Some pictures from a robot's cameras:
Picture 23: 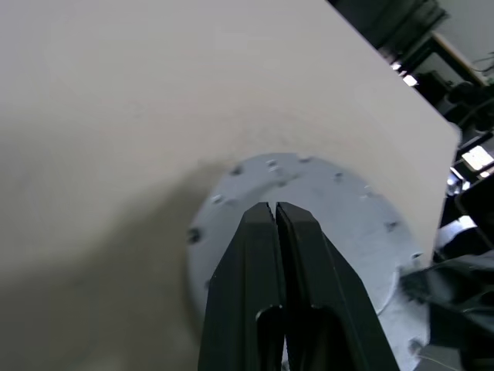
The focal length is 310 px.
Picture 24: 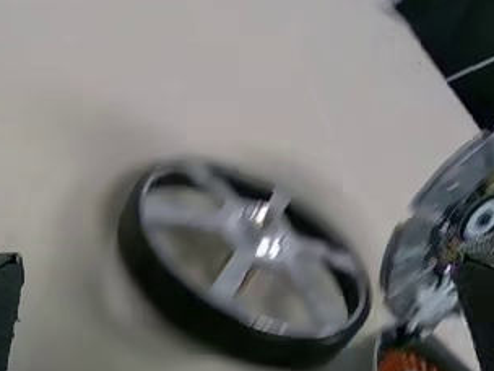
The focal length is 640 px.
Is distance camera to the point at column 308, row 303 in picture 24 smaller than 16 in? Yes
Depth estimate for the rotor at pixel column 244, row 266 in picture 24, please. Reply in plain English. The rotor at pixel column 244, row 266 in picture 24 lies at roughly 7.4 in from the camera.
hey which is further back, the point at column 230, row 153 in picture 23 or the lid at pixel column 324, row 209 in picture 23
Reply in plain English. Comparing the lid at pixel column 324, row 209 in picture 23 and the point at column 230, row 153 in picture 23, the more distant object is the point at column 230, row 153 in picture 23.
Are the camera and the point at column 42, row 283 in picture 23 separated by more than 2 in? Yes
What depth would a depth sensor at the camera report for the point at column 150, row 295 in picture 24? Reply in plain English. Along the camera's viewing axis, the point at column 150, row 295 in picture 24 is 6.9 in out.
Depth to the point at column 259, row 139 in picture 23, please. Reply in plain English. The depth at the point at column 259, row 139 in picture 23 is 8.0 in.
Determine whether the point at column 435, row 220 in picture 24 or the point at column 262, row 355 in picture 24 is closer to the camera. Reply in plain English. In the comparison between the point at column 435, row 220 in picture 24 and the point at column 262, row 355 in picture 24, the closer to the camera is the point at column 262, row 355 in picture 24.
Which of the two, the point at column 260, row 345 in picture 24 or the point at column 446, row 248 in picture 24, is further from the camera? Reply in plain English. Given the point at column 260, row 345 in picture 24 and the point at column 446, row 248 in picture 24, the farther one from the lens is the point at column 446, row 248 in picture 24.
